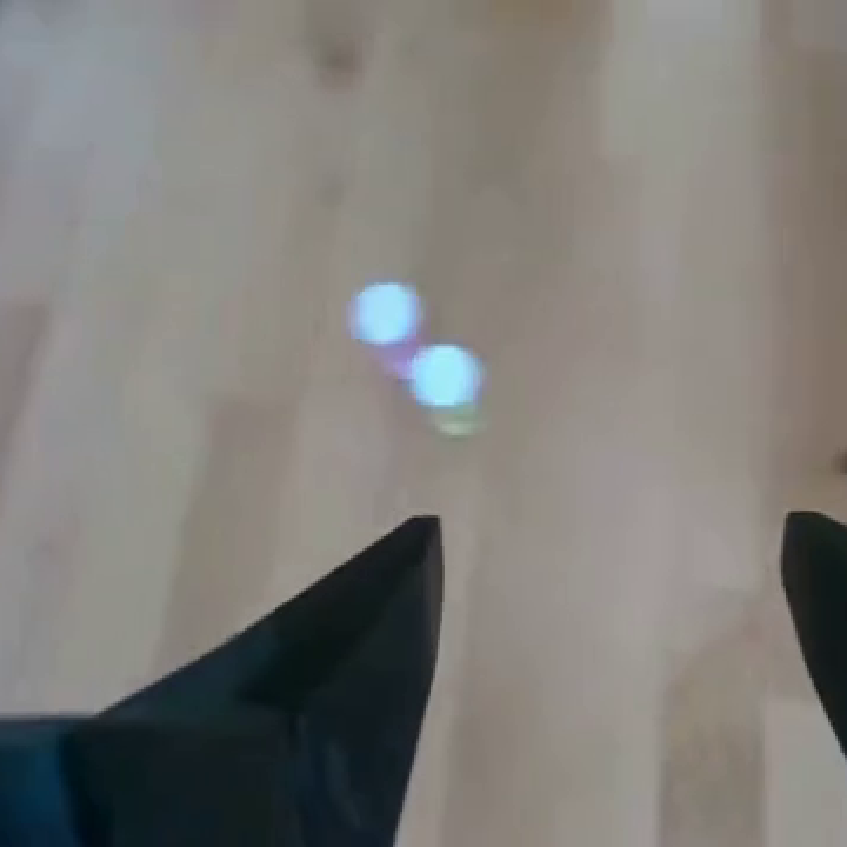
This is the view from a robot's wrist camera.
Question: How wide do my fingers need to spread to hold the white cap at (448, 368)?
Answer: About 1.2 inches across.

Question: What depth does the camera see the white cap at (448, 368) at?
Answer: Its depth is about 12.8 inches.

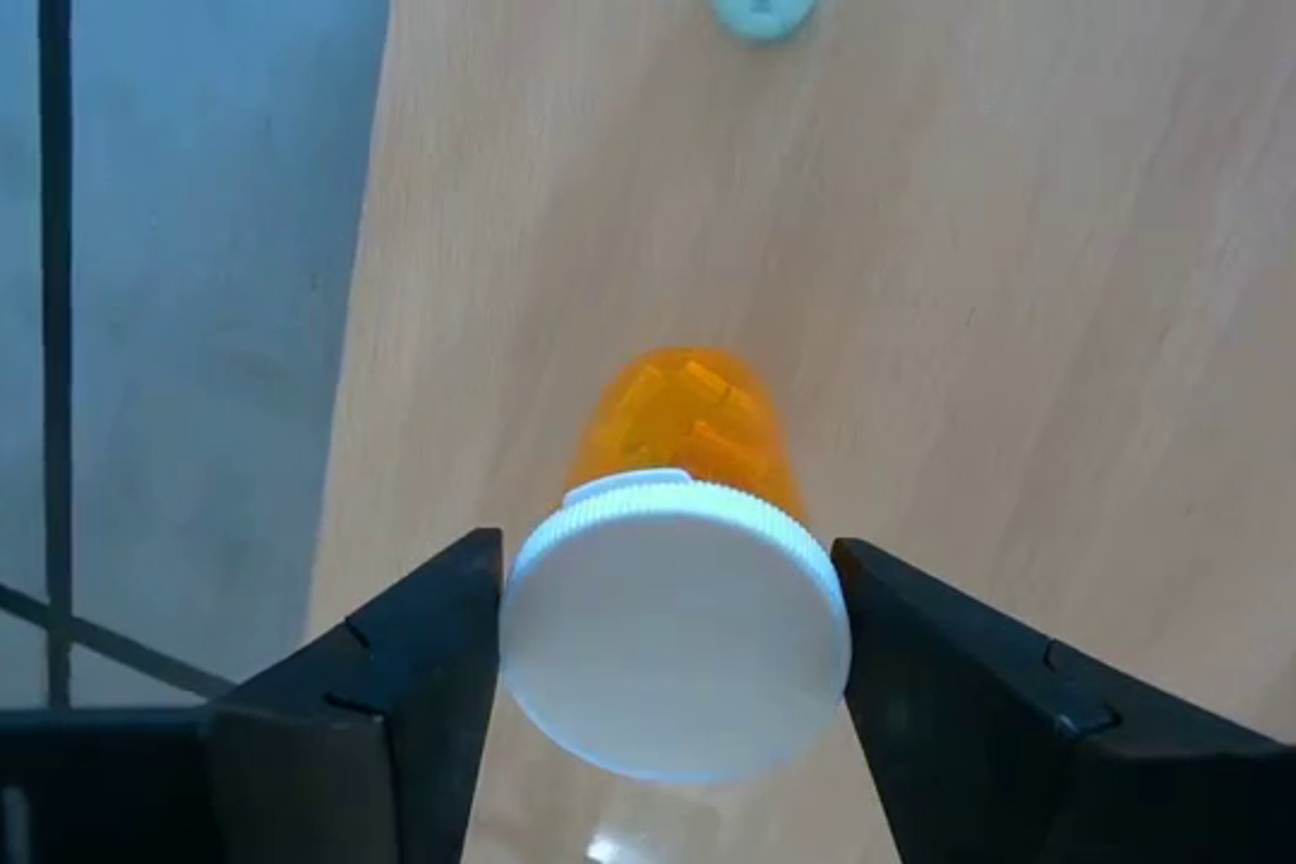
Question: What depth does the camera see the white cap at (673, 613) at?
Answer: Its depth is about 3.6 inches.

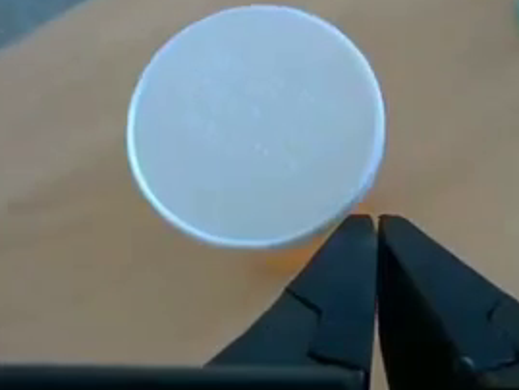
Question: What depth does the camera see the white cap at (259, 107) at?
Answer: Its depth is about 4.4 inches.

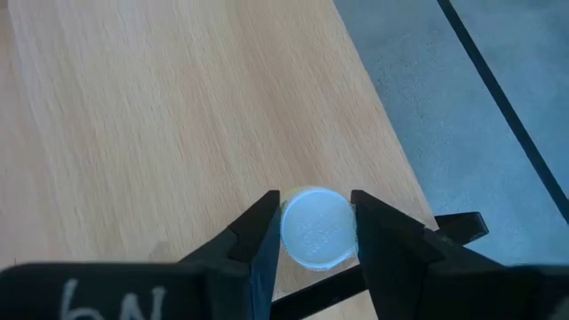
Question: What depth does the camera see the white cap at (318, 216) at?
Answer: Its depth is about 3.7 inches.

